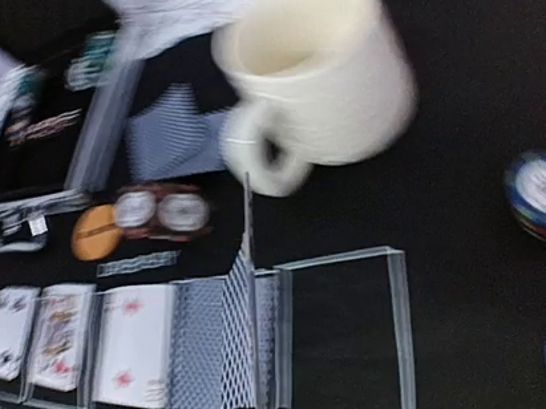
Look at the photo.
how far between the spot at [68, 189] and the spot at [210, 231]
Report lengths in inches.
5.8 in

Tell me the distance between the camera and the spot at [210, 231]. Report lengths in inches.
12.5 in

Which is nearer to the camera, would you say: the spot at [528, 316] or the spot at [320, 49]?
the spot at [528, 316]

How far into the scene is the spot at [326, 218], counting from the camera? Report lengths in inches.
11.2 in

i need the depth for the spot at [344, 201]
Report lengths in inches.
11.1 in

